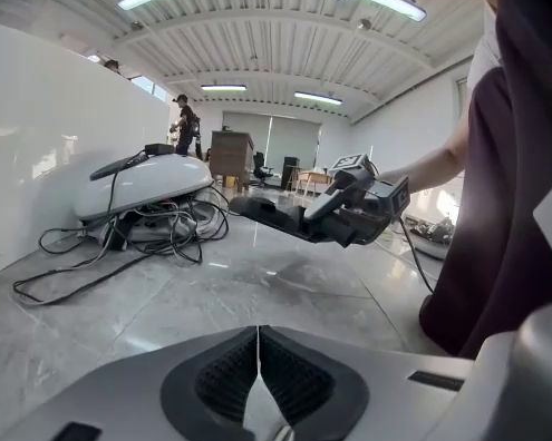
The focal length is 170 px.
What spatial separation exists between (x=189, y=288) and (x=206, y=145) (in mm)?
6087

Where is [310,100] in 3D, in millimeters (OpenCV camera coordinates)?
(1114, -3678, 4753)

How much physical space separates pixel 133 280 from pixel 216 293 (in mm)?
158

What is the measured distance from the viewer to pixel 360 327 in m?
0.228

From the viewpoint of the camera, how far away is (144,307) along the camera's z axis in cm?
17.7

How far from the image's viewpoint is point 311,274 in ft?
1.229

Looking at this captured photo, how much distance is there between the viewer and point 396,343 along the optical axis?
19.8 centimetres

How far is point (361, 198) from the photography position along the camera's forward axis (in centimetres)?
28.5

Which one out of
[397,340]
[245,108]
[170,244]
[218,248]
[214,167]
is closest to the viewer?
[397,340]

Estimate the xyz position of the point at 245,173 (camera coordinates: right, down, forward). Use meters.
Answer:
(-0.401, -0.655, 2.273)

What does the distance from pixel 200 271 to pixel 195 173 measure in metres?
0.311

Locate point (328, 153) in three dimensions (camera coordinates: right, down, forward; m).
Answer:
(1.747, -2.251, 5.496)

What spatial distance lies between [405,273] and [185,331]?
62.7 cm

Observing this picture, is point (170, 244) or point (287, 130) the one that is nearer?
point (170, 244)

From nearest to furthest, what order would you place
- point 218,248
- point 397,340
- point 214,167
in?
1. point 397,340
2. point 218,248
3. point 214,167

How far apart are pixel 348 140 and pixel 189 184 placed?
625.2 cm

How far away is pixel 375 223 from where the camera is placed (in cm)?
28.1

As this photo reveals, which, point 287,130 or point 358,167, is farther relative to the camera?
point 287,130

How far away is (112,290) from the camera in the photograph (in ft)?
0.603

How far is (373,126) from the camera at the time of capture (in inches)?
167.80

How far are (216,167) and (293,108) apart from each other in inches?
176.54

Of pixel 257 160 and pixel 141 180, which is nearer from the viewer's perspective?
pixel 141 180

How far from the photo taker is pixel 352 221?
0.310 metres
